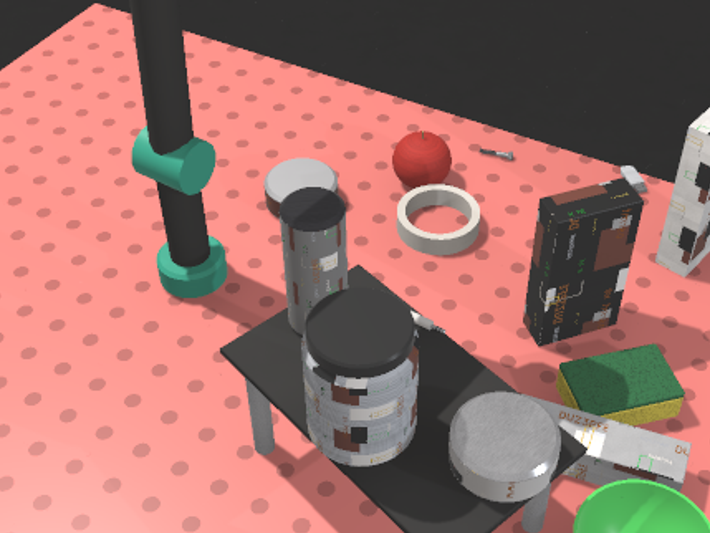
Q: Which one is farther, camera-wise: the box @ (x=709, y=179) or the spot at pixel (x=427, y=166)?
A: The spot at pixel (x=427, y=166)
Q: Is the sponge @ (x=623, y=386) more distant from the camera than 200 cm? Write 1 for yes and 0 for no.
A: 0
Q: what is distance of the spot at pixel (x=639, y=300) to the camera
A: 112.4 cm
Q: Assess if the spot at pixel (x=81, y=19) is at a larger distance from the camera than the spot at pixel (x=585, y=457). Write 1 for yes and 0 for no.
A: 1
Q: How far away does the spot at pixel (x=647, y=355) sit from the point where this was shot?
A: 102.3 cm
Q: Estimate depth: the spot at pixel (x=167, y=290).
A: 113.7 cm
